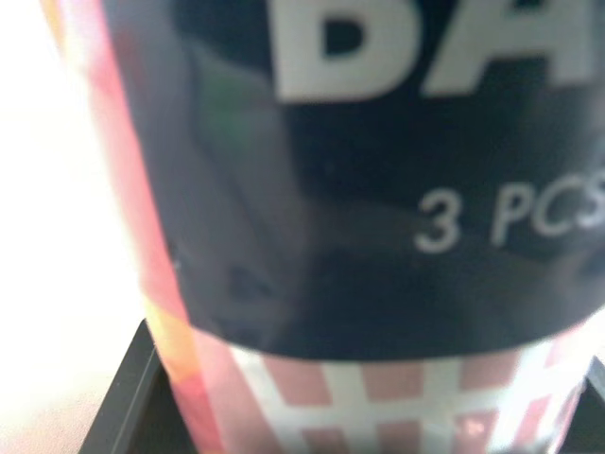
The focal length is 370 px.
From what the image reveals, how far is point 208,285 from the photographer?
0.068 m

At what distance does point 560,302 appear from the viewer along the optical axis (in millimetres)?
63

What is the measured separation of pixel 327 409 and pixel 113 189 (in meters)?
0.058

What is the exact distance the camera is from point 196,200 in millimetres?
61

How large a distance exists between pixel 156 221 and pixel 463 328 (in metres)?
0.056

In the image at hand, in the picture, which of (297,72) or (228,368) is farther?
(228,368)

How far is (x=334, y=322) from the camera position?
0.063m

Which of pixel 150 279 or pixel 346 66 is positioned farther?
pixel 150 279

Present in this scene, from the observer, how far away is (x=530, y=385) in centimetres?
7.1

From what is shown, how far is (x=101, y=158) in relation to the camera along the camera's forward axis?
0.221ft

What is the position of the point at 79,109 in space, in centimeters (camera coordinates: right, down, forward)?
(-4.0, -2.1, 6.6)

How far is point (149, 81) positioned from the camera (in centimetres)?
5.5

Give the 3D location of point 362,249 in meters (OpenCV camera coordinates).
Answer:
(0.009, 0.003, 0.058)

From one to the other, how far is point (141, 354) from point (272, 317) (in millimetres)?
30

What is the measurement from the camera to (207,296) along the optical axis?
0.226ft

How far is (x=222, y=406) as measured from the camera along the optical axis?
0.258 ft

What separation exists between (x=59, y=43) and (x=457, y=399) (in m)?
0.094

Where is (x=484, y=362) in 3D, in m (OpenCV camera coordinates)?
(0.032, 0.024, 0.066)

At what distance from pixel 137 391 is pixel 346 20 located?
0.249 ft

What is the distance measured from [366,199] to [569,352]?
2.06 inches
